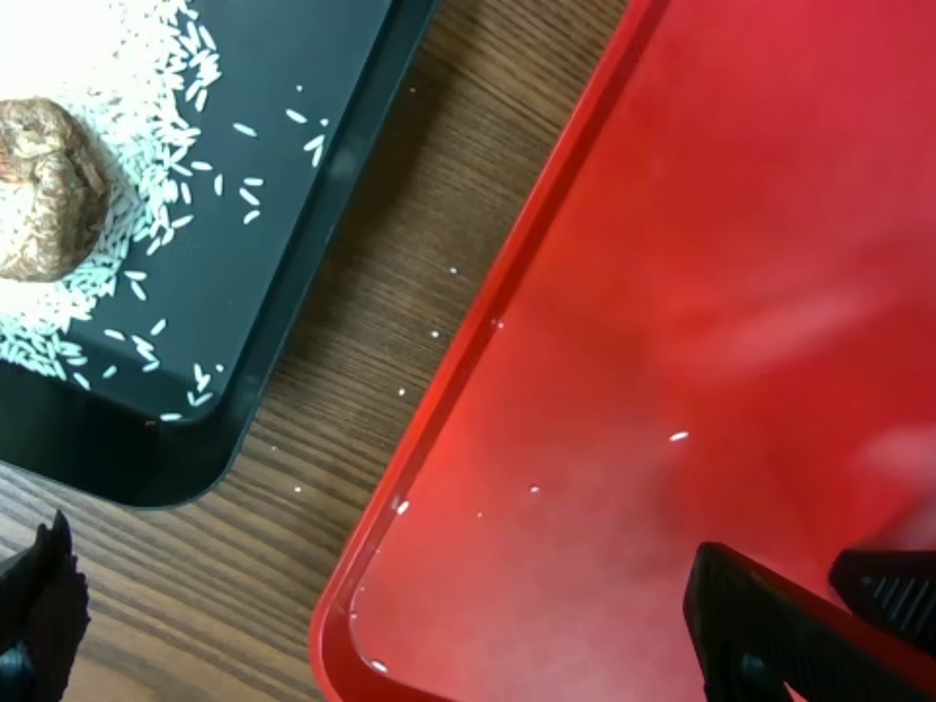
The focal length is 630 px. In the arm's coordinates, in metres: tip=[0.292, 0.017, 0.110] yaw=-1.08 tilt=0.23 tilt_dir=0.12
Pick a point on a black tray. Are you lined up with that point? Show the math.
Black tray: pixel (334, 47)
Where the gripper would land: (351, 366)
Offset right in the picture ≈ -0.005 m
Offset up in the picture ≈ 0.098 m
Picture right, in the arm's axes = (cos(yaw), sin(yaw)) = (cos(-1.08), sin(-1.08)) = (0.471, -0.882)
Picture up, in the arm's axes = (-sin(yaw), cos(yaw)) = (0.882, 0.471)
Move = offset right * picture right + offset up * picture up = -0.005 * (0.471, -0.882) + 0.098 * (0.882, 0.471) = (0.084, 0.051) m
Goal = tip + move = (0.292, 0.017) + (0.084, 0.051) = (0.376, 0.068) m
Length of the move = sqrt(0.084^2 + 0.051^2) = 0.098 m
Lined up (within 0.02 m)? 0.098 >= 0.02, so no
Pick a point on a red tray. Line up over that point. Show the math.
Red tray: pixel (724, 373)
Where the gripper would land: (351, 366)
Offset right in the picture ≈ 0.133 m
Offset up in the picture ≈ -0.003 m
Picture right, in the arm's axes = (cos(yaw), sin(yaw)) = (cos(-1.08), sin(-1.08)) = (0.471, -0.882)
Picture up, in the arm's axes = (-sin(yaw), cos(yaw)) = (0.882, 0.471)
Move = offset right * picture right + offset up * picture up = 0.133 * (0.471, -0.882) + (-0.003) * (0.882, 0.471) = (0.060, -0.119) m
Goal = tip + move = (0.292, 0.017) + (0.060, -0.119) = (0.352, -0.102) m
Length of the move = sqrt(0.060^2 + (-0.119)^2) = 0.133 m
Already lined up (within 0.02 m)? 0.133 >= 0.02, so no
